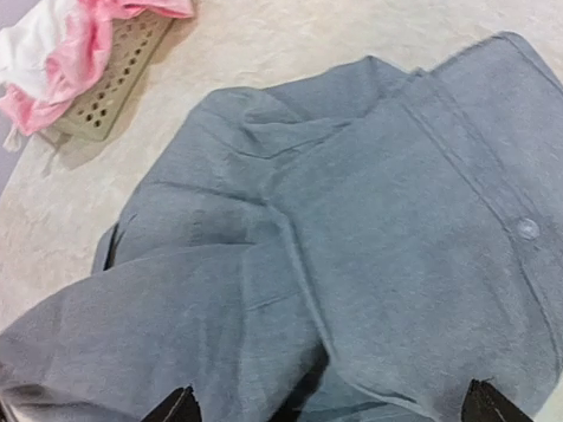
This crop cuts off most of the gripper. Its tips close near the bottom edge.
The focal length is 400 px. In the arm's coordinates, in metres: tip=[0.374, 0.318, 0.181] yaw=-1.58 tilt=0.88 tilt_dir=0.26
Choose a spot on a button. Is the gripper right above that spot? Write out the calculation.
Button: pixel (529, 228)
Going straight down, the gripper lands at: (393, 387)
Gap right in the picture ≈ 0.079 m
Gap up in the picture ≈ 0.078 m
Picture right, in the arm's axes = (cos(yaw), sin(yaw)) = (cos(-1.58), sin(-1.58)) = (-0.009, -1.000)
Picture up, in the arm's axes = (-sin(yaw), cos(yaw)) = (1.000, -0.009)
Move = gap right · picture right + gap up · picture up = 0.079 · (-0.009, -1.000) + 0.078 · (1.000, -0.009) = (0.077, -0.080) m
Target = tip + move = (0.374, 0.318) + (0.077, -0.080) = (0.451, 0.238) m
Distance to move = √(0.077² + (-0.080)²) = 0.111 m
Lined up (within 0.02 m)? 0.111 ≥ 0.02, so no
